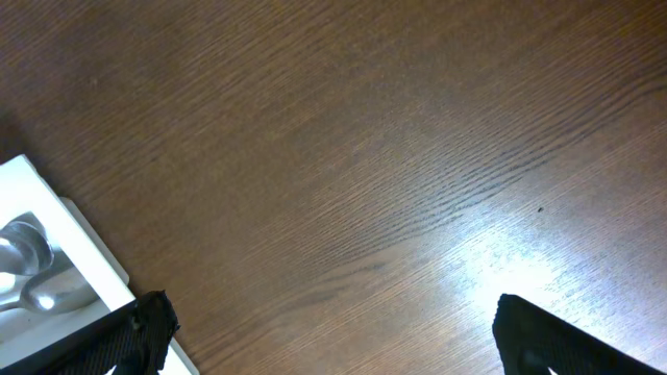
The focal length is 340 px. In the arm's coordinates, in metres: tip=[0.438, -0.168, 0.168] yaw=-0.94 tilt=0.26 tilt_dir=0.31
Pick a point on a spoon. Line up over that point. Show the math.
Spoon: at (56, 292)
Spot straight below the gripper: (312, 191)
Error right in the picture: about -0.190 m
Error up in the picture: about -0.072 m
Picture right, in the arm's axes = (cos(yaw), sin(yaw)) = (cos(-0.94), sin(-0.94)) = (0.590, -0.808)
Picture up, in the arm's axes = (-sin(yaw), cos(yaw)) = (0.808, 0.590)
Move = error right * picture right + error up * picture up = -0.190 * (0.590, -0.808) + (-0.072) * (0.808, 0.590) = (-0.170, 0.111) m
New position = tip + move = (0.438, -0.168) + (-0.170, 0.111) = (0.268, -0.057) m
Distance to move = sqrt((-0.170)^2 + 0.111^2) = 0.203 m
Lined up already (within 0.02 m)? 0.203 >= 0.02, so no
